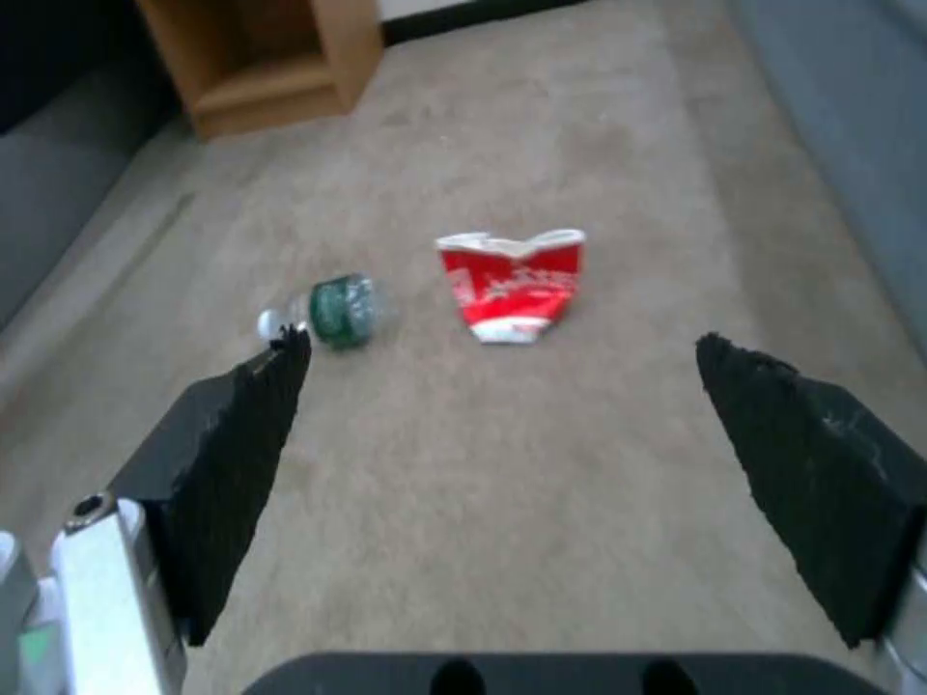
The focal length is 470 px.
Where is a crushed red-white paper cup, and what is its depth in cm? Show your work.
Pixel: (513, 286)
Edges: (452, 289), (577, 285)
Size in pixels = √((577 − 452)² + (289 − 285)²) = 125 px
Actual size ≈ 14.5 cm
Depth = focal length × actual size ÷ size in pixels = 470 × 14.5 ÷ 125 = 54.5 cm
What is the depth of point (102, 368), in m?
0.680
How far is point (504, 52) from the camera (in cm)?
107.4
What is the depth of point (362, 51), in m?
1.132
